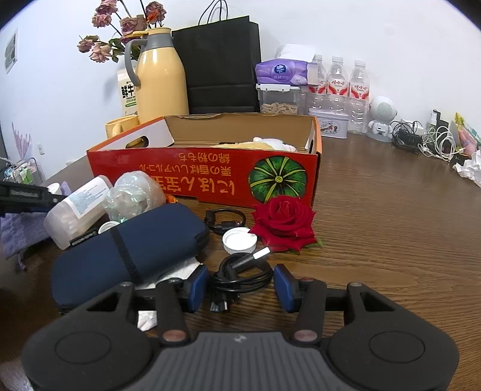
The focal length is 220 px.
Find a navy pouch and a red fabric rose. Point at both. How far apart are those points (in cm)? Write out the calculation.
Navy pouch: at (144, 246), depth ≈ 14.9 cm
Red fabric rose: at (283, 222), depth ≈ 18.1 cm
Offset across the image ≈ 10.5 cm
Depth offset = 18.1 − 14.9 = 3.2 cm
Distance = √(offset across the image² + depth offset²) = √(10.5² + 3.2²) = 11.0 cm
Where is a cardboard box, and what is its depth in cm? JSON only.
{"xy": [236, 177], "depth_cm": 22.8}
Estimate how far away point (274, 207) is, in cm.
19.5
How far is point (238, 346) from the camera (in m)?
0.051
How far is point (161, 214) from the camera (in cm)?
18.1
